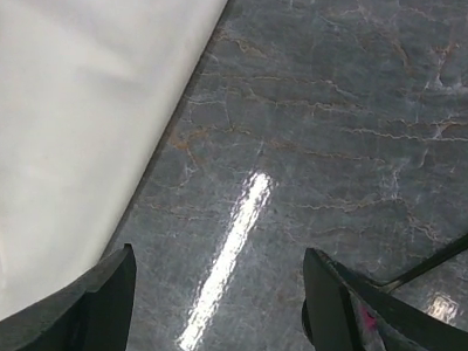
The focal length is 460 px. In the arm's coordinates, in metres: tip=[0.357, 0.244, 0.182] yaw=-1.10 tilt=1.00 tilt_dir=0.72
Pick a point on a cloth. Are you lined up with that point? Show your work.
Cloth: pixel (64, 26)
Where the gripper would land if lowered vertically: (312, 247)
Error right in the picture ≈ -0.202 m
Error up in the picture ≈ 0.187 m
Picture right, in the arm's axes = (cos(yaw), sin(yaw)) = (cos(-1.10), sin(-1.10)) = (0.454, -0.891)
Picture up, in the arm's axes = (-sin(yaw), cos(yaw)) = (0.891, 0.454)
Move = error right × picture right + error up × picture up = -0.202 × (0.454, -0.891) + 0.187 × (0.891, 0.454) = (0.075, 0.265) m
Goal = tip + move = (0.357, 0.244) + (0.075, 0.265) = (0.432, 0.509) m
Distance to move = √(0.075² + 0.265²) = 0.275 m
Lined up (within 0.02 m)? 0.275 ≥ 0.02, so no
